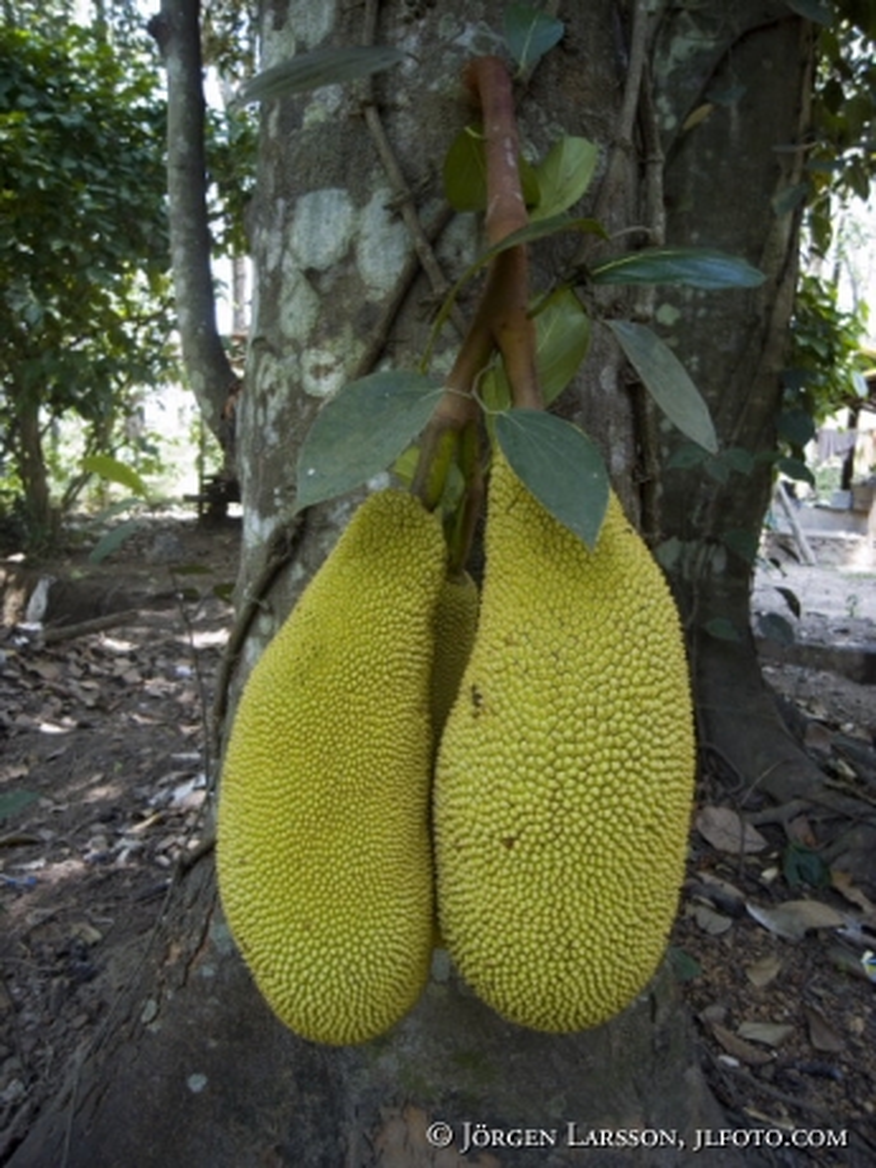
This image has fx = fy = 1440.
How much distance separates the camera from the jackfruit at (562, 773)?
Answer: I'd say 102.1 centimetres.
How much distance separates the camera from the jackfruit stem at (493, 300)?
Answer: I'd say 112.9 centimetres.
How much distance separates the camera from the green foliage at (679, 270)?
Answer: I'd say 111.0 centimetres.
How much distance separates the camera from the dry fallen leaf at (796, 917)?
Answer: I'd say 226.0 centimetres.
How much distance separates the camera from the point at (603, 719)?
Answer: I'd say 102.9 centimetres.
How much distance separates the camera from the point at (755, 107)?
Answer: I'd say 263.8 centimetres.
